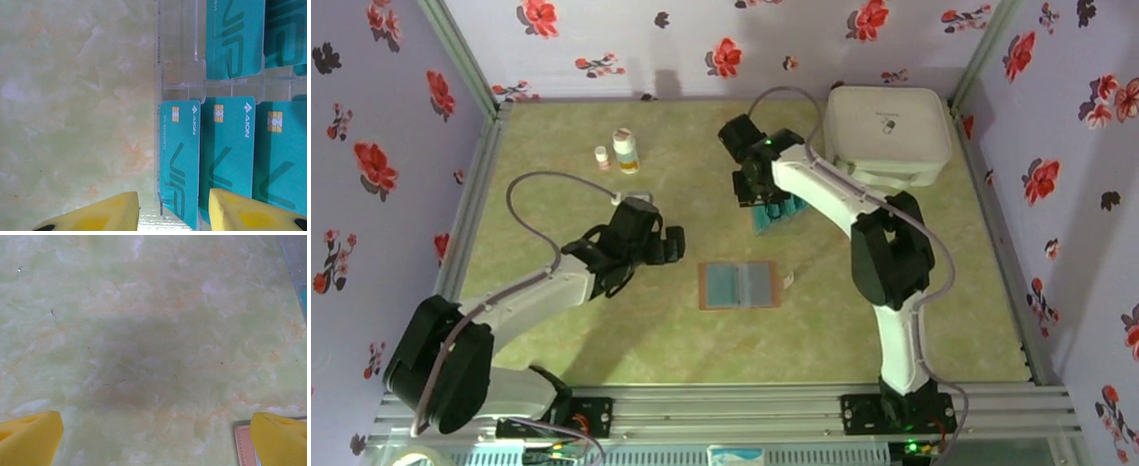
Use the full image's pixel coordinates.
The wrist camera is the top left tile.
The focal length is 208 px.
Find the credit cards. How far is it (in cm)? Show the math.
Location: (179, 166)
Edges: (179, 218), (180, 100)
Apparent size = √((180 − 179)² + (218 − 100)²) = 118 px
Real size ≈ 8.5 cm
Depth = focal length × real size / apparent size = 208 × 8.5 / 118 = 15.0 cm
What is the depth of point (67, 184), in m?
0.18
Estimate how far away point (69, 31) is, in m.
0.17
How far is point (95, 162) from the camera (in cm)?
17.8
